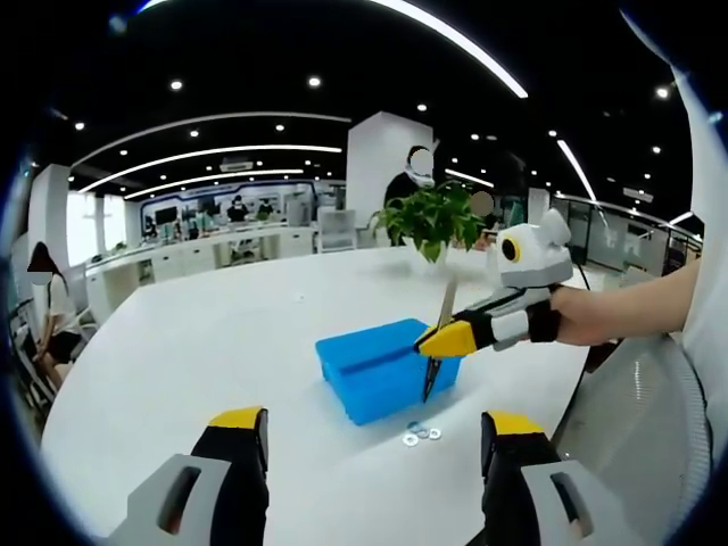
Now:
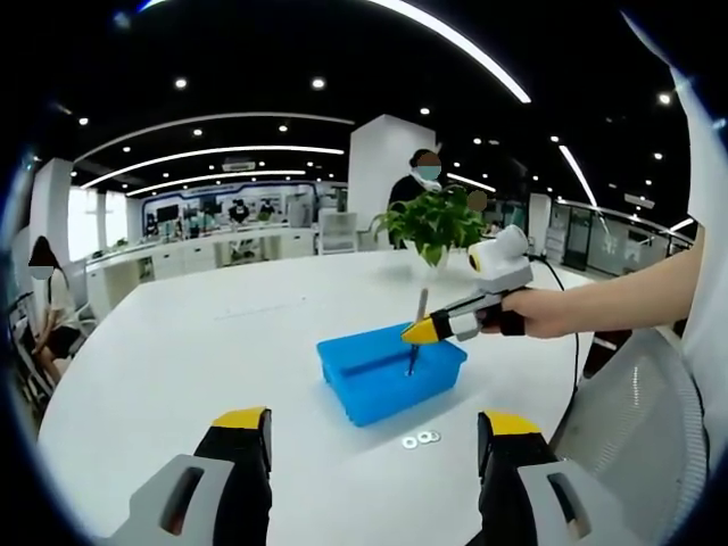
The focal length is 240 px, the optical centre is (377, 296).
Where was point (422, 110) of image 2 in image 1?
[419, 107]
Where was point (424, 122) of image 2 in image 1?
[422, 118]
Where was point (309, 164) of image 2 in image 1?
[307, 163]
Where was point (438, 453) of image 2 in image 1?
[439, 451]
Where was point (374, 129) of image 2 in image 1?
[371, 126]
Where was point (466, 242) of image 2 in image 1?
[467, 238]
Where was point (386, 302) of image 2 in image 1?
[385, 299]
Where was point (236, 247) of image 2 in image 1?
[235, 247]
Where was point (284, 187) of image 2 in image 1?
[283, 186]
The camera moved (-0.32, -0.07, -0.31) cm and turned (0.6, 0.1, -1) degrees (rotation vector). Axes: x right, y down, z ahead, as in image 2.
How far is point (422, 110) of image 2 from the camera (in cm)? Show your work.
Match in image 1: (419, 107)
Lens distortion: too large to triangulate
Depth by eye ≈ 264.0 cm
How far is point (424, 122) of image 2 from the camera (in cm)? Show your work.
Match in image 1: (422, 118)
Lens distortion: too large to triangulate
Depth by eye ≈ 296.6 cm
